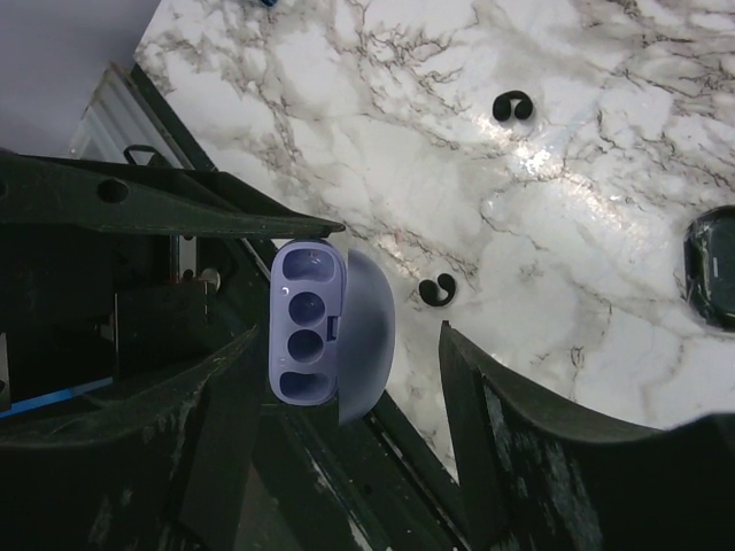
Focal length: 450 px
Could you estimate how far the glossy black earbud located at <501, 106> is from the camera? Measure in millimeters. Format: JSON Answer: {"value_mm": 310}
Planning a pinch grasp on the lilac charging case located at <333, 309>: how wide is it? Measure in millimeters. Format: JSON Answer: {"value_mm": 45}
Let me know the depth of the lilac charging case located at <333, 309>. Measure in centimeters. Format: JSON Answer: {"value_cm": 16.5}
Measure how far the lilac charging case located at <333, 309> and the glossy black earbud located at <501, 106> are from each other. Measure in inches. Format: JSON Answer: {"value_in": 8.7}
